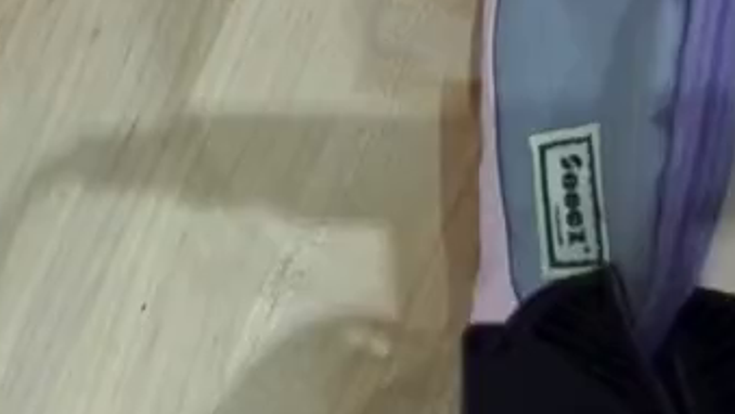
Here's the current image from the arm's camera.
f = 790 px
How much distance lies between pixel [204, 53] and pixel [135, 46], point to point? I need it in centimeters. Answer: 2.2cm
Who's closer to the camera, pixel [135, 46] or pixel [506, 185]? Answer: pixel [506, 185]
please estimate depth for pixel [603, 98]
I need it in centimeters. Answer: 19.1cm
